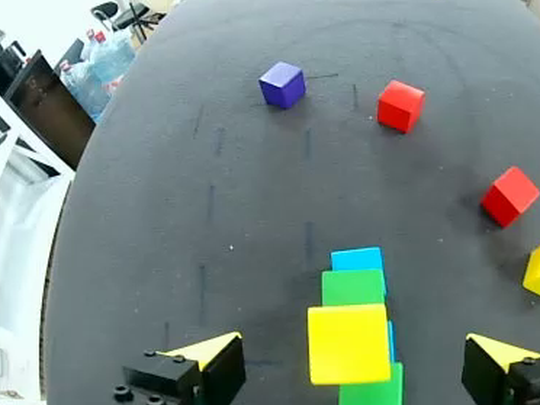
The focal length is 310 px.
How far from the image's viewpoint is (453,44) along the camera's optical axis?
29.5cm

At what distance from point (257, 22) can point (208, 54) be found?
89 mm

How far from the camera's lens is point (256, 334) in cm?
20.1

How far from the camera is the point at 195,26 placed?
17.56 inches

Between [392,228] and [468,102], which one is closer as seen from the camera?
[392,228]

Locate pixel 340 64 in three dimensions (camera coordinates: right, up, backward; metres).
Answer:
(0.070, 0.154, -0.310)

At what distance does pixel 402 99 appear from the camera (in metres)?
0.226

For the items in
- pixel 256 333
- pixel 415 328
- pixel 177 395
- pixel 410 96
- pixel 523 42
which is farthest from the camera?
pixel 523 42

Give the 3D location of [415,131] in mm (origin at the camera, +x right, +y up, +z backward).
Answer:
(126, 66, -245)

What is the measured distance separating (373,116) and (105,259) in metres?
0.290

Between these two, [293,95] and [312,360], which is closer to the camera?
[312,360]

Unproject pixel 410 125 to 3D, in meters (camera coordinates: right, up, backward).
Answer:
(0.117, 0.069, -0.238)

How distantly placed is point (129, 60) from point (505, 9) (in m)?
1.939

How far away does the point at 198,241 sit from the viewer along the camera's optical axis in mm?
248

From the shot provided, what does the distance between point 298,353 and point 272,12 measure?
1.477 feet

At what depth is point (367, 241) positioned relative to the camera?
21.1 centimetres

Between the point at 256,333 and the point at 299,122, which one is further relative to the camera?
the point at 299,122

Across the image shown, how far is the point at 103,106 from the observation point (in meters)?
1.670

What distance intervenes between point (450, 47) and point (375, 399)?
14.92 inches

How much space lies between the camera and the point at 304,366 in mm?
183

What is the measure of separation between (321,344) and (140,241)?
0.212 metres

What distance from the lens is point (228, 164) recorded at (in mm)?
276

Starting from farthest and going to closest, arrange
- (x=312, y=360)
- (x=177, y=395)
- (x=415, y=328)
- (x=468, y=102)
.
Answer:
(x=468, y=102) → (x=415, y=328) → (x=312, y=360) → (x=177, y=395)
